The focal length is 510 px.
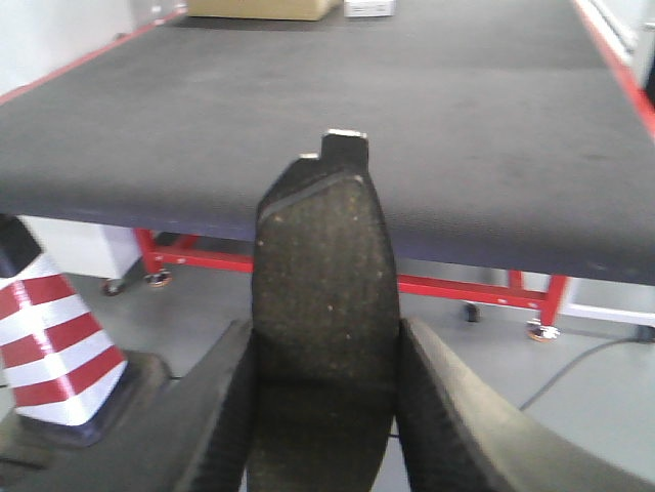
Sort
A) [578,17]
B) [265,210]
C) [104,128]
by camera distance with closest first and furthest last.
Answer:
[265,210] < [104,128] < [578,17]

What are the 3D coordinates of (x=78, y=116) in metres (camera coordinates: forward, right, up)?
(1.001, -0.488, 0.224)

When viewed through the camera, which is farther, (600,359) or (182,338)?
(182,338)

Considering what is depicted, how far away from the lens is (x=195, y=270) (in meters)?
1.94

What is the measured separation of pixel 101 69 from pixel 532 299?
1296mm

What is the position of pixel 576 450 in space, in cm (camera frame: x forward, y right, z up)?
(7.3, 3.6, -3.2)

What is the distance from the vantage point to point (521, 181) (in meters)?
0.72

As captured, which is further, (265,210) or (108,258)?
(108,258)

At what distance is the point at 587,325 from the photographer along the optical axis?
5.183 feet

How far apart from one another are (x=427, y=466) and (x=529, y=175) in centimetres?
70.7

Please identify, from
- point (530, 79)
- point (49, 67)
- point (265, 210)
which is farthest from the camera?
point (49, 67)

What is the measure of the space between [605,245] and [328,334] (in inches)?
24.23

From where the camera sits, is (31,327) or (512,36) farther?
(512,36)

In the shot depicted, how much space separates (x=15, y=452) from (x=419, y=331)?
4.981 ft

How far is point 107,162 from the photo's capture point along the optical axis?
84.3 cm

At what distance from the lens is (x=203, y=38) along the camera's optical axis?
1.43 m

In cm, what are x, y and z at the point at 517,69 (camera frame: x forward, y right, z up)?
(109.7, 41.2, 34.8)

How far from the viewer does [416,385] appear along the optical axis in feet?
0.33

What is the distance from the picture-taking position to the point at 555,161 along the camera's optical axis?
76.1 centimetres

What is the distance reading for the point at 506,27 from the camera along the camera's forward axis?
1.37 metres

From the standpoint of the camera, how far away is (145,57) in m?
1.30

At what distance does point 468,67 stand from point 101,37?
1.02 m

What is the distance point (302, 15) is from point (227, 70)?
18.25 inches
